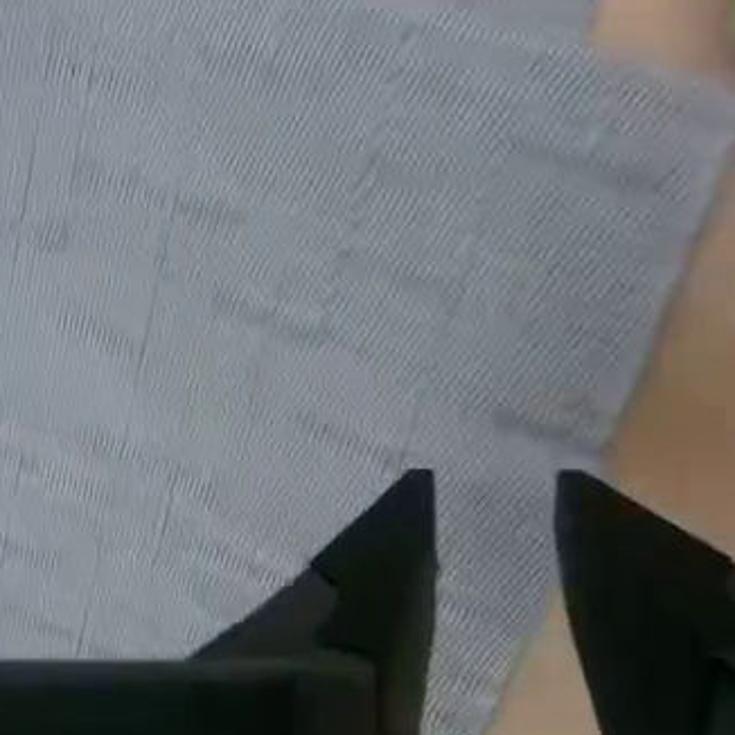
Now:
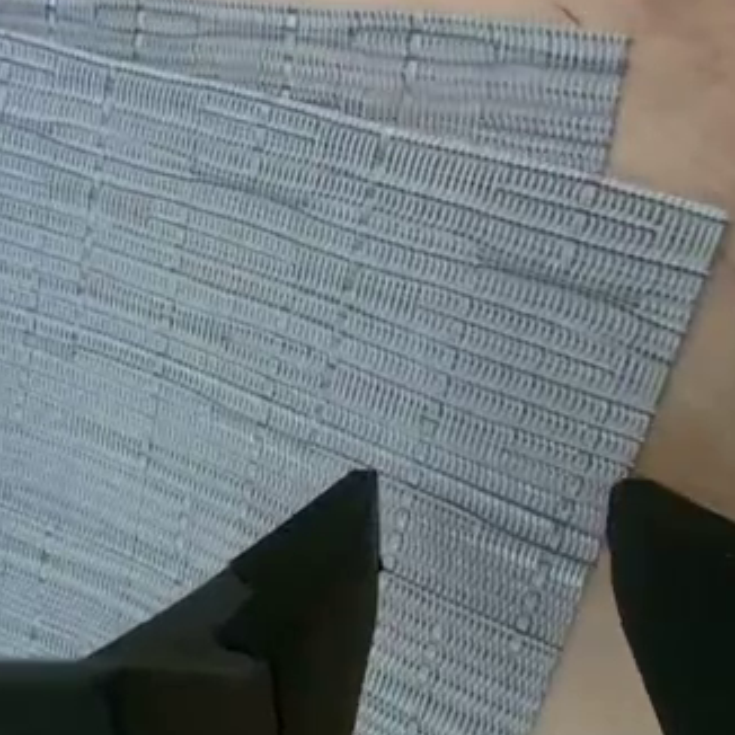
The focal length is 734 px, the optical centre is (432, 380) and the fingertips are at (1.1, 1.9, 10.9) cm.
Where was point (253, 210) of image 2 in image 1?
[269, 94]
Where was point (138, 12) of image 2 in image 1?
out of view
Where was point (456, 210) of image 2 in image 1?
[481, 100]
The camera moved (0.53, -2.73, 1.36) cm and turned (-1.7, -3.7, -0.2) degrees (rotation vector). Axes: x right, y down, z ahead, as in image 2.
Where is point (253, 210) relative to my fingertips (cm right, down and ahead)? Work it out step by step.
Same point in image 1: (269, 94)
Lens distortion: small
Without the rotation = (269, 94) rotated by (1.7, 3.7, 0.2) degrees = (317, 72)
Disparity in y = 72 - 210 = -138 px
Pixels from centre = 72 - 380 = -308 px
Depth = (focal length * move down - pixels from centre * move ahead) / disparity = (734 * (-2.73) - (-308) * 1.36) / (-138) = (-2003.82 - (-418.88)) / (-138) = -1584.94 / (-138) = 11.5 cm
Right of the camera = (x - centre x) * depth / focal length = (253 - 432) * 11.5 / 734 = -2.8 cm
Down from the camera = (y - centre y) * depth / focal length = (210 - 380) * 11.5 / 734 = -2.7 cm
Offset = (right, down, depth) - fingertips = (-2.8, -2.7, 11.5) - (1.1, 1.9, 10.9) = (-3.9, -4.6, 0.6) cm
If I closed now, would that point be between the fingertips? no
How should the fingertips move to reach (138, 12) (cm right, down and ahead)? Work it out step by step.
Same point in image 1: out of view, so can't triangulate
Depth by eye ≈ 11.7 cm
Right of the camera = (x - centre x) * depth / focal length = (138 - 432) * 11.7 / 734 = -4.7 cm
Down from the camera = (y - centre y) * depth / focal length = (12 - 380) * 11.7 / 734 = -5.9 cm
Offset = (right, down, depth) - fingertips = (-4.7, -5.9, 11.7) - (1.1, 1.9, 10.9) = (-5.8, -7.8, 0.8) cm
If I closed now, would that point be between the fingertips? no
